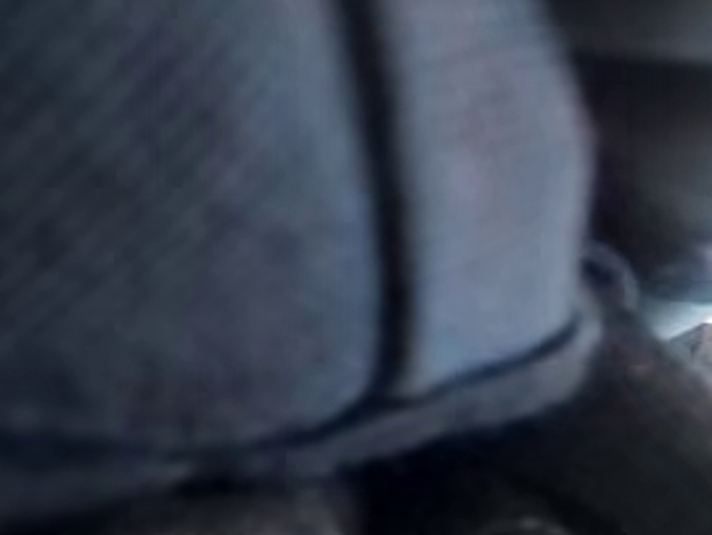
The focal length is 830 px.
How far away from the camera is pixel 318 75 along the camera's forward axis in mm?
53

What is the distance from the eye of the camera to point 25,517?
4.3cm

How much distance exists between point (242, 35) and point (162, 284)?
0.050 ft

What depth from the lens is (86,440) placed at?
0.044 meters

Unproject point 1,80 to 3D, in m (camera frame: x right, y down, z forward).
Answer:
(-0.019, -0.010, 0.044)

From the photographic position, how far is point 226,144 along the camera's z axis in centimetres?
5.1

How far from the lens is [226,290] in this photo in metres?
0.051

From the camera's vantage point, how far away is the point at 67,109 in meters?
0.046

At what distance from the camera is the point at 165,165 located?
0.049m

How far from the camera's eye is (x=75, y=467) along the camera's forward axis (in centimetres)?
4.4

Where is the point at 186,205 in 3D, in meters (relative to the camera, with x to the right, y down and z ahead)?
(-0.010, -0.004, 0.050)

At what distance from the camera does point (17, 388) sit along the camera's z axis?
0.152 ft

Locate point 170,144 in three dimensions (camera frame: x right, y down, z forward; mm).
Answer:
(-11, -7, 49)
